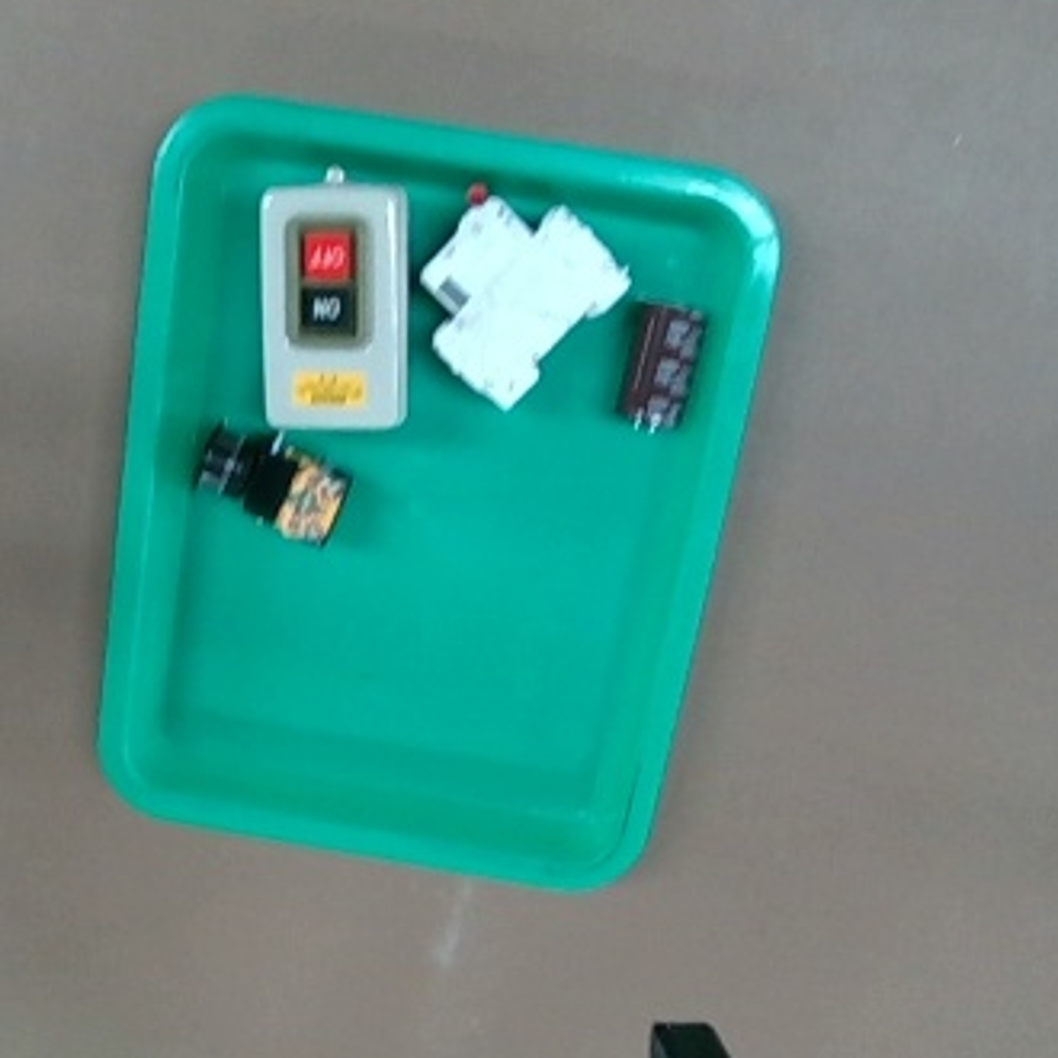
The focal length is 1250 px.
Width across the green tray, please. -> about 267 mm
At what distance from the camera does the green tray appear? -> about 611 mm
